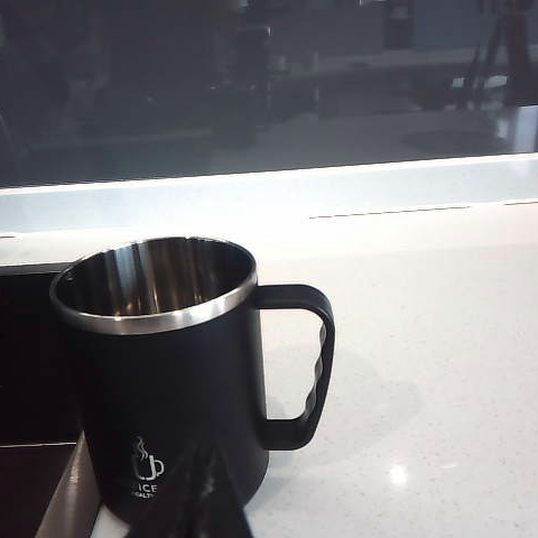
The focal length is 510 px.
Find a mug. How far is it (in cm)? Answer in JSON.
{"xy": [167, 370], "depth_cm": 18.7}
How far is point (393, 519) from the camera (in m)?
0.222
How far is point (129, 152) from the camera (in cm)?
59.7
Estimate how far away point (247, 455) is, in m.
0.224
